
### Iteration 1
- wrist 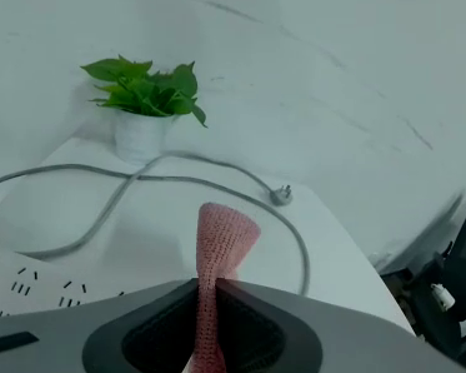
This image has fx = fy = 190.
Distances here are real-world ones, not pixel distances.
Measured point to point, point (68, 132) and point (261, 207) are 0.436 m apart.

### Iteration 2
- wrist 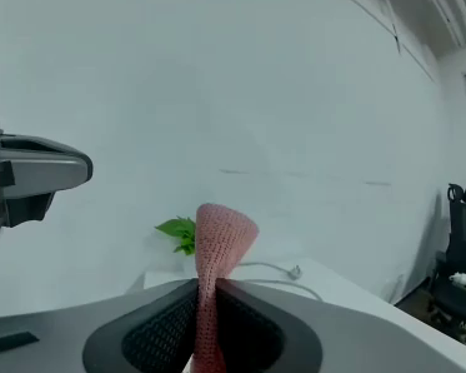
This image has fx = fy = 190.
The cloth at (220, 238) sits 0.110 m from the camera.
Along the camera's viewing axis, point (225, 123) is 0.569 m out.
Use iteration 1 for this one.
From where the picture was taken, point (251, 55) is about 0.329 m away.
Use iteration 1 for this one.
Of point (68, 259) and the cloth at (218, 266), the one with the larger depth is point (68, 259).
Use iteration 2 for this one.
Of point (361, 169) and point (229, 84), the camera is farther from point (361, 169).
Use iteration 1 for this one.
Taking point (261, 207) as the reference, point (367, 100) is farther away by 0.086 m.
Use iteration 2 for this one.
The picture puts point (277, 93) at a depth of 0.629 m.
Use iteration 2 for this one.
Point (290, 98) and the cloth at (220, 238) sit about 0.687 m from each other.
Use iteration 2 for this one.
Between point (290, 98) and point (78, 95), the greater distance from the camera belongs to point (290, 98).
